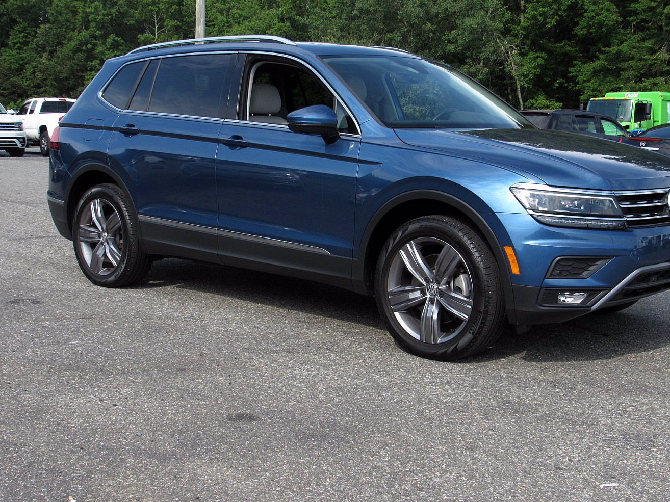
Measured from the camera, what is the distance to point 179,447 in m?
3.53

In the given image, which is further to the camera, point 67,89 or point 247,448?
point 67,89

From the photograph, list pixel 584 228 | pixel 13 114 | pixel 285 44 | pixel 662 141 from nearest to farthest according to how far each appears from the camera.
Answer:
pixel 584 228 < pixel 285 44 < pixel 662 141 < pixel 13 114

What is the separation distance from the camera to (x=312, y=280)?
5353mm

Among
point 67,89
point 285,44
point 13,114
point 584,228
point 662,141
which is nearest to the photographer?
point 584,228

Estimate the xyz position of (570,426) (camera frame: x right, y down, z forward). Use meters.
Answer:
(1.05, 0.78, 3.76)

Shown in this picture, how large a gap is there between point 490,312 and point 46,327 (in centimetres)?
285

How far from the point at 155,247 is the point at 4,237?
3808 mm

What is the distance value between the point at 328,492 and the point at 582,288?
1894mm

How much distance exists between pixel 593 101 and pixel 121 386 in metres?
24.8

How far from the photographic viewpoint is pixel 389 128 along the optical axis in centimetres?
501

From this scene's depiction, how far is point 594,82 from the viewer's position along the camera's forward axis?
43.4 meters

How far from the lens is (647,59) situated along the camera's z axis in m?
40.0

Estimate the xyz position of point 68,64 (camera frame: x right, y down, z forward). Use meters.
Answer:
(-20.81, -14.58, 66.85)

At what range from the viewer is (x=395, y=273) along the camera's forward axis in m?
4.89

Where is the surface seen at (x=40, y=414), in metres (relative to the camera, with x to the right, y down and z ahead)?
(-1.34, 0.74, 3.91)

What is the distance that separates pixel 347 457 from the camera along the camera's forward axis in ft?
11.2

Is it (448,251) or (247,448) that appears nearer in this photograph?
(247,448)

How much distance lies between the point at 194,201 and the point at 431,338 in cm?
204

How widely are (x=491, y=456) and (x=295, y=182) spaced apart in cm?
237

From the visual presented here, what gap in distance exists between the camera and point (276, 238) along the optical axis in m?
5.40

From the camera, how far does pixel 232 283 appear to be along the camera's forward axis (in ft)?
22.9
